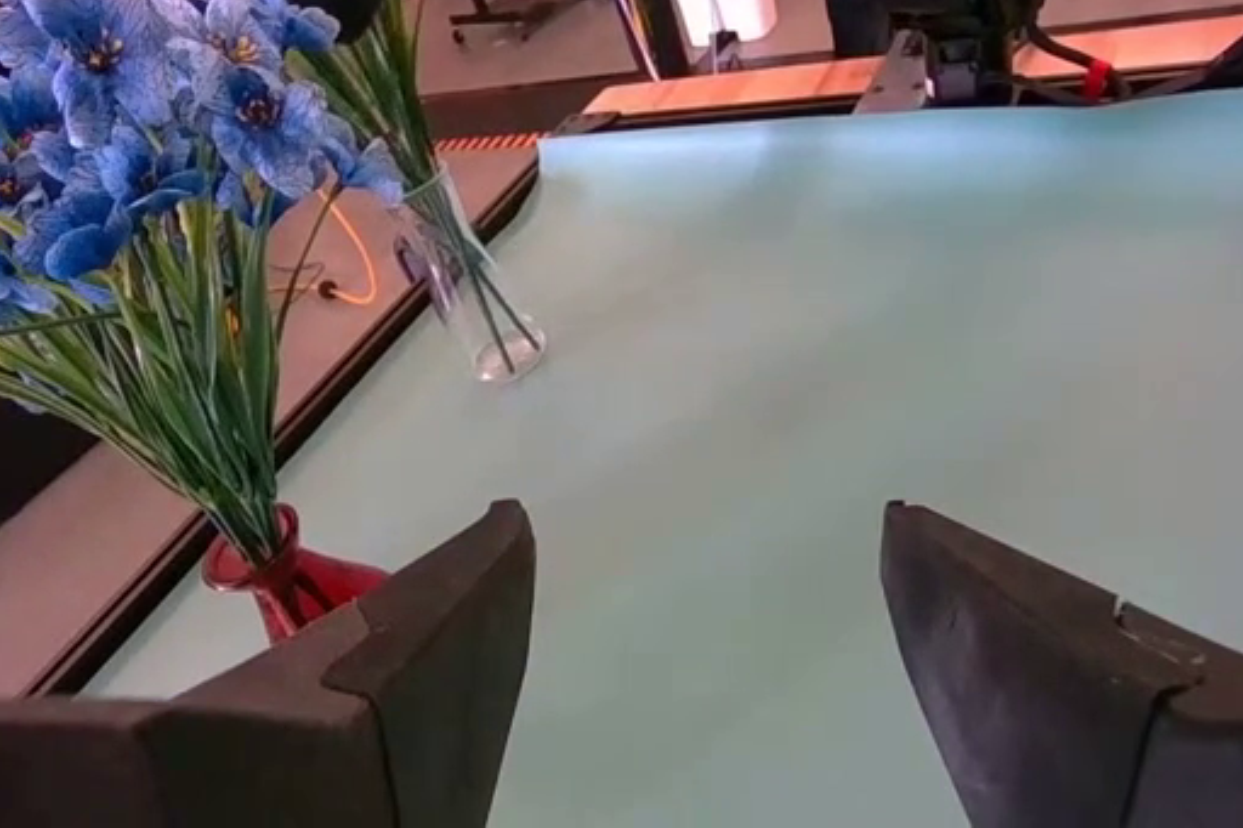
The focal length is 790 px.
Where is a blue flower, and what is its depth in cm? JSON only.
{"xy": [103, 25], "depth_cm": 18.1}
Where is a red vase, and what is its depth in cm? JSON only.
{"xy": [307, 583], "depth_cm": 33.9}
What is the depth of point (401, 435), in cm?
51.4
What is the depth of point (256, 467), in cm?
29.2
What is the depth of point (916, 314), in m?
0.444
